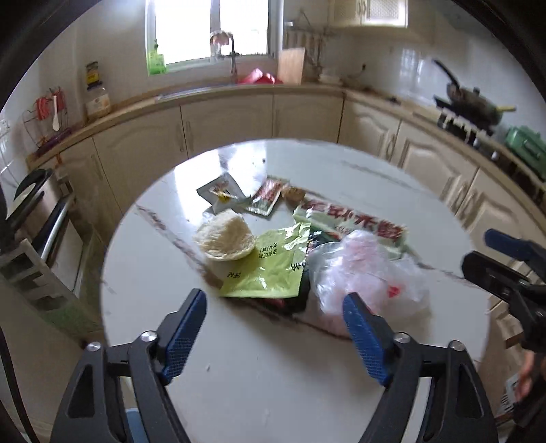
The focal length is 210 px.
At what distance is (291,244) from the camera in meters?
0.203

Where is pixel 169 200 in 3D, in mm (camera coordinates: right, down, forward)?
(-175, -66, 326)

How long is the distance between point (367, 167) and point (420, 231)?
0.196 metres

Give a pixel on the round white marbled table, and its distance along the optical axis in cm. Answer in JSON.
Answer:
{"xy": [266, 382], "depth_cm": 15.4}

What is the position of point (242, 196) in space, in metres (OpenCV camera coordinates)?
(-0.047, -0.064, 0.314)

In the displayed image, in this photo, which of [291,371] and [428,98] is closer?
[291,371]

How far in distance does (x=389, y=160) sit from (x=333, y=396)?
1.012 meters

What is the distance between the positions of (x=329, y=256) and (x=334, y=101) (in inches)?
43.87

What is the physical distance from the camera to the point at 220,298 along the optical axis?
21.0 centimetres

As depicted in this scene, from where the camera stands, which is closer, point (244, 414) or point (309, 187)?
point (244, 414)

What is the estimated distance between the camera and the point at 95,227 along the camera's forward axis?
0.783 meters

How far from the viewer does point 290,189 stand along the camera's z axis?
30.8 cm

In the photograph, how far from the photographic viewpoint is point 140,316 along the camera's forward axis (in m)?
0.187

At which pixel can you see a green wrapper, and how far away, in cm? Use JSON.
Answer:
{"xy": [270, 266], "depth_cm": 20.1}

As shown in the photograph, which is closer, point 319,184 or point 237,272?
point 237,272

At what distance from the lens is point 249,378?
0.155 metres

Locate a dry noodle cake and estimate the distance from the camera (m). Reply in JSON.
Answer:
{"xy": [225, 235], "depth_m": 0.231}

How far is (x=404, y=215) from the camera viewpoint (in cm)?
30.7

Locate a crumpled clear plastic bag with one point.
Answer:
(369, 273)

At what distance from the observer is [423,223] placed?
298mm

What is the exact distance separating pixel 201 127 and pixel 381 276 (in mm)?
939
